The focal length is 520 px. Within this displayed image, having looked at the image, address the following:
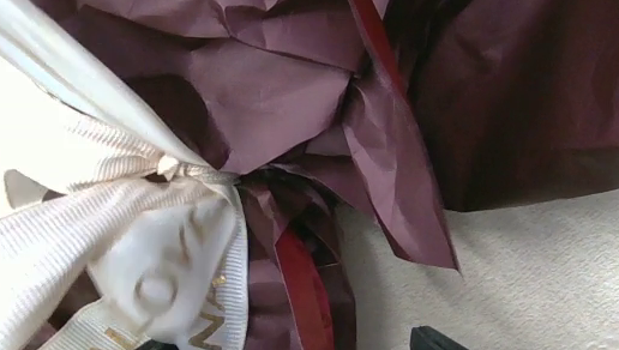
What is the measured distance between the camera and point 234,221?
120mm

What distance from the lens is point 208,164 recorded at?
119 millimetres

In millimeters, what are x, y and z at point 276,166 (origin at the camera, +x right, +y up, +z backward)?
(-8, 2, -127)

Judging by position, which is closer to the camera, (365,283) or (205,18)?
(205,18)

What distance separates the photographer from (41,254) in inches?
4.10

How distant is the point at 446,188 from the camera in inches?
5.31

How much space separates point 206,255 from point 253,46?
4.7 centimetres

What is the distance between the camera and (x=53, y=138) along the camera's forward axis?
0.394 ft

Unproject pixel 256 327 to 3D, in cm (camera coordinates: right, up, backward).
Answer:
(-1.3, -3.6, -12.2)

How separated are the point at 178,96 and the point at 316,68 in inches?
1.29

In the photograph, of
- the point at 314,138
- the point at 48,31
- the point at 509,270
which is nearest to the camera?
the point at 48,31

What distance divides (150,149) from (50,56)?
2.7cm

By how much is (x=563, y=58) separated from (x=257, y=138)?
6.9 cm

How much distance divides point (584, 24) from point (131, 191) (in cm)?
10.3

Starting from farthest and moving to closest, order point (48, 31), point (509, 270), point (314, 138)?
point (509, 270) → point (314, 138) → point (48, 31)

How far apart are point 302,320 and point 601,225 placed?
0.265ft

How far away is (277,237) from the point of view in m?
0.120

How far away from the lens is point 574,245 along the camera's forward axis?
0.446 ft

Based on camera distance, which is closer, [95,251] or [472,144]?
[95,251]

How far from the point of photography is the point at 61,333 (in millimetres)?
114

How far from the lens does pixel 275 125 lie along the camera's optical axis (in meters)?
0.117

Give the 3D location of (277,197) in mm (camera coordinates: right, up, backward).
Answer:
(-8, -6, -126)
